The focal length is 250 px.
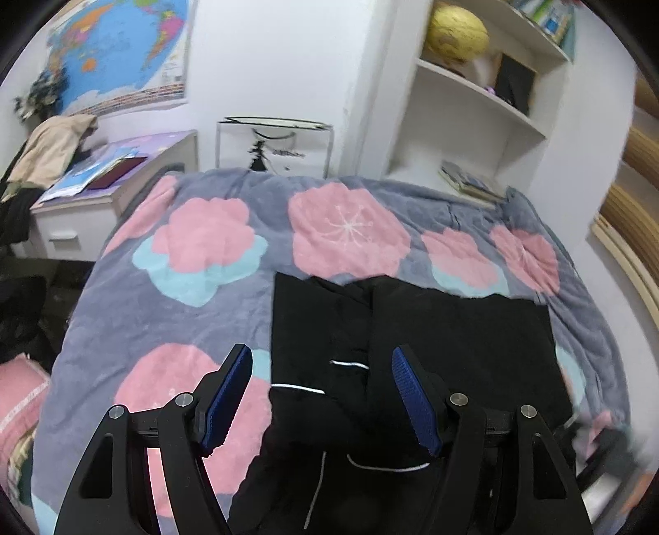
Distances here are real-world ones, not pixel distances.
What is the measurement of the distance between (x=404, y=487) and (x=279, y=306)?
0.276m

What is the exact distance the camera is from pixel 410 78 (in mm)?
461

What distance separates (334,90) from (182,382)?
82.6 centimetres

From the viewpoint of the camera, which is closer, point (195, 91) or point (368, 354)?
point (368, 354)

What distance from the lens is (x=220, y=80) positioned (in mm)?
564

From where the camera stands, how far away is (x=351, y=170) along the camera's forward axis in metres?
0.661

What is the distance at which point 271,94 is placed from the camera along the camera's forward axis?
2.038 ft

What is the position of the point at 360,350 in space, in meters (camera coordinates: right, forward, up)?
(0.044, 0.305, -0.085)

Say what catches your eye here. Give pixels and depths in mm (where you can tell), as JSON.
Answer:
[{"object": "desk", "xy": [95, 193]}, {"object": "black garment", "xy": [412, 329]}, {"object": "yellow globe", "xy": [455, 30]}, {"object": "paper bag", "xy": [273, 144], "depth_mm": 662}, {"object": "white bookshelf", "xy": [486, 107], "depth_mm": 634}]

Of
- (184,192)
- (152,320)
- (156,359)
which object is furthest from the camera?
(184,192)

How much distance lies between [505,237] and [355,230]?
1.643 ft

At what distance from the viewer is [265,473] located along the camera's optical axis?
0.197 m

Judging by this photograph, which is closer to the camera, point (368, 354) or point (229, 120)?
point (368, 354)

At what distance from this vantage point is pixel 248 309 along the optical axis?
362mm

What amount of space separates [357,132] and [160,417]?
69.3cm

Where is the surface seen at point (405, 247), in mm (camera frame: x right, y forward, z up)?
(176, 533, 74)

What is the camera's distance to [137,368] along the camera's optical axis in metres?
0.250

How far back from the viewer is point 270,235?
0.486 m
